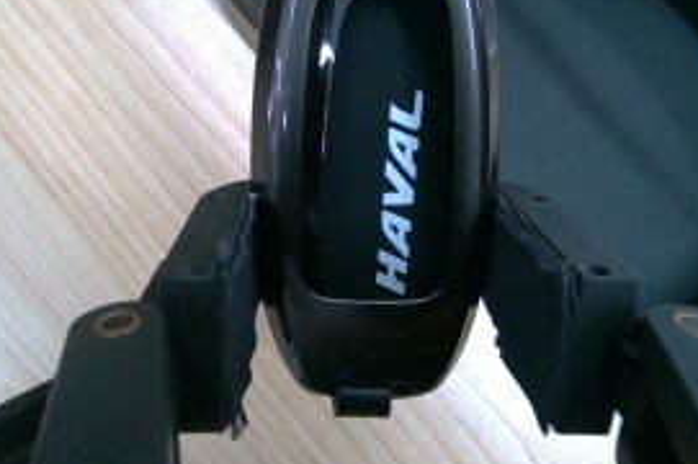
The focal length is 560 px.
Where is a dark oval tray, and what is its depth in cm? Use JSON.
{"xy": [668, 130], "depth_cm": 23.8}
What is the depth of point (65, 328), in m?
0.214
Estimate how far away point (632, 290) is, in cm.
6.9
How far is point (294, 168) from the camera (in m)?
0.089
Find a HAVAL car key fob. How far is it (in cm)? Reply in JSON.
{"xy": [374, 114], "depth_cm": 8.9}
